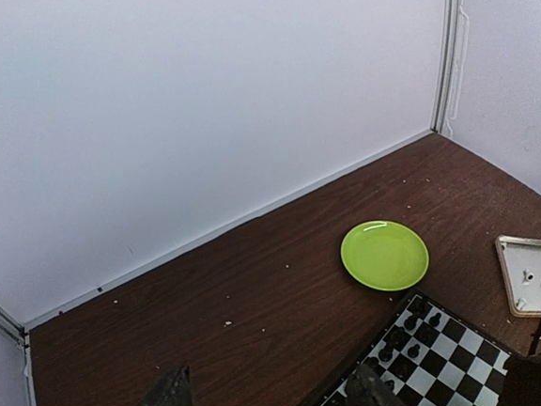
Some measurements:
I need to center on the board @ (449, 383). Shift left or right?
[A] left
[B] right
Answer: B
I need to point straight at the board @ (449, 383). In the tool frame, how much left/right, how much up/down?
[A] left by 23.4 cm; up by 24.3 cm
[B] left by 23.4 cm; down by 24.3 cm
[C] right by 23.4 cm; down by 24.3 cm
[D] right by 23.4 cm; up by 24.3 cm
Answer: C
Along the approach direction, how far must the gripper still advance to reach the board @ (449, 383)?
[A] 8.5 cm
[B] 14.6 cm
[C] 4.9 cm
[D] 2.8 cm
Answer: B
